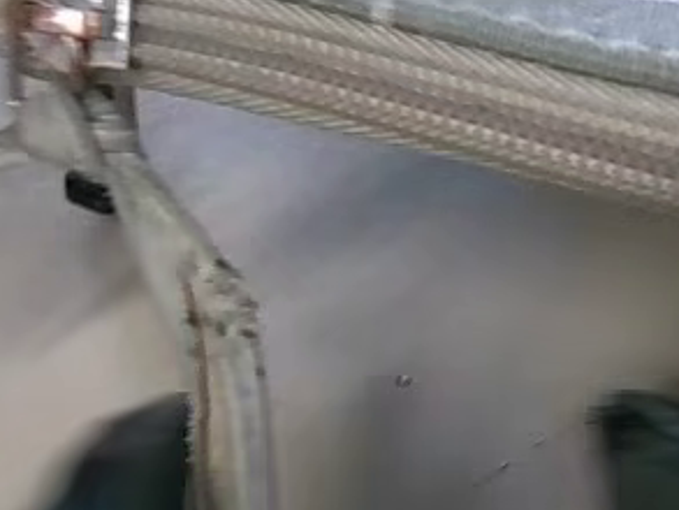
- What's the spatial distance between the surface at (332,508) and the copper-coloured slider seen at (68,26)?
- ~6.1 cm
- So how far away from us is the copper-coloured slider seen at (68,26) in this picture?
- ~10.2 cm
- Find how much deeper the surface at (147,170) is than the surface at (216,487) in this image.
- ~2.3 cm
- Please determine how far apart the surface at (193,24) and the surface at (320,379) are.
- ~4.5 cm
- the surface at (668,5) or the surface at (320,379) nearer to camera
- the surface at (668,5)
- Q: distance between the surface at (381,439) and the surface at (216,487)?
- ~2.4 cm
